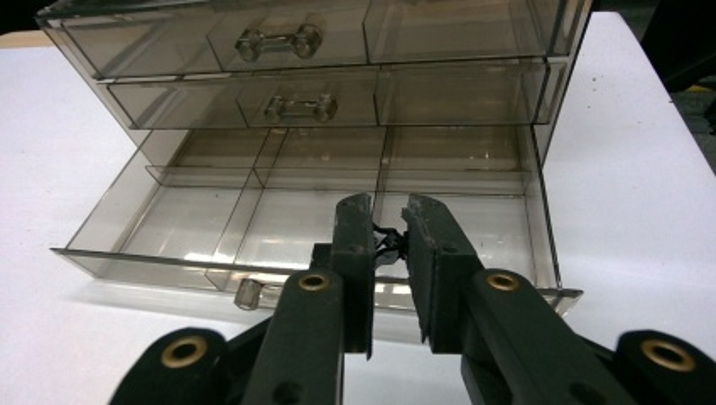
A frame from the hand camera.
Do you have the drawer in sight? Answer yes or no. yes
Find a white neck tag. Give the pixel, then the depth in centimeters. not visible
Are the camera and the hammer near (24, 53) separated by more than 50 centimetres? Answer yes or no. no hammer visible
